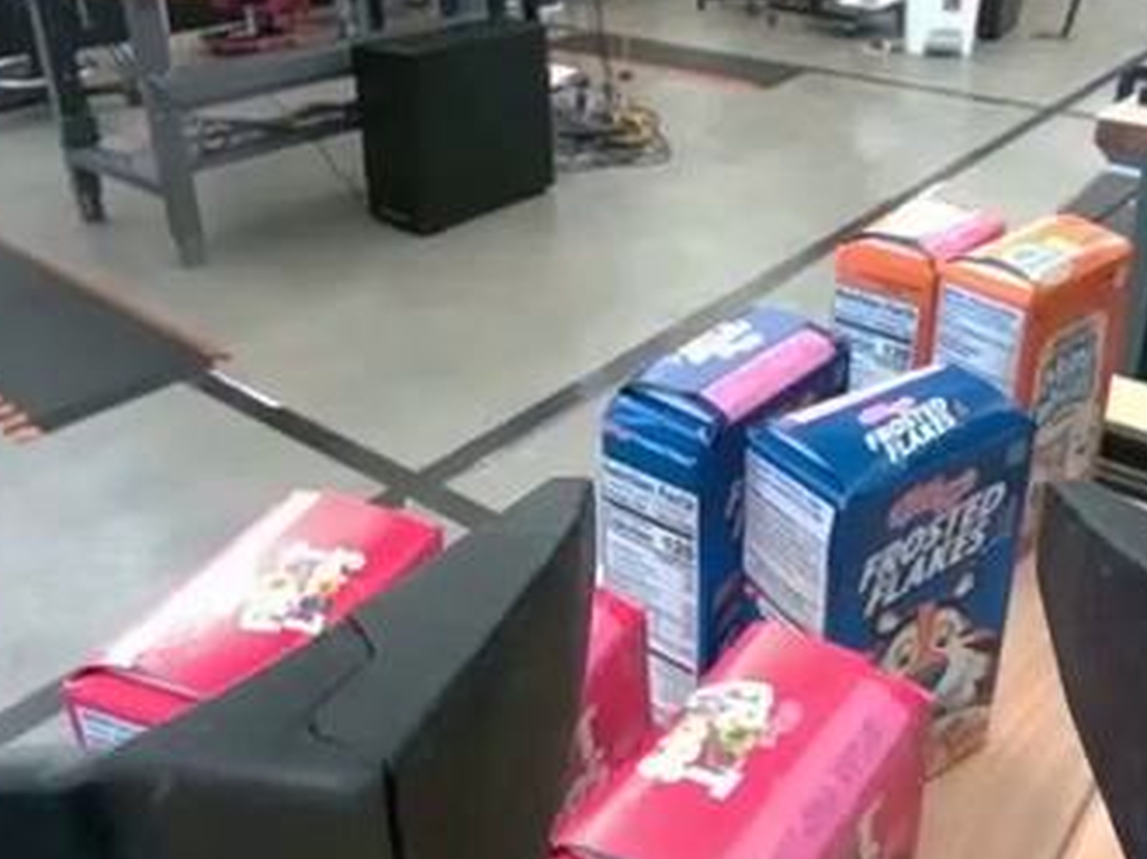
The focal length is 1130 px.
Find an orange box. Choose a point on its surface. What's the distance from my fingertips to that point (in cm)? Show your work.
Where the fingertips would meet: pixel (835, 534), depth: about 11.0 cm
Orange box: pixel (926, 230), depth: about 43.3 cm
Ahead = object depth - fingertip depth = 43.3 - 11.0 = 32.3 cm
Right of the fingertips: about 6.5 cm
Down from the fingertips: about -6.1 cm
Total distance = sqrt(ahead^2 + right^2 + down^2) = sqrt(32.3^2 + 6.5^2 + (-6.1)^2) = 33.5 cm
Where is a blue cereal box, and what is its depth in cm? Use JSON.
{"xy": [888, 469], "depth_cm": 28.5}
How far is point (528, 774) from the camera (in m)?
0.082
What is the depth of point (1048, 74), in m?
5.482
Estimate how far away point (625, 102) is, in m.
4.837
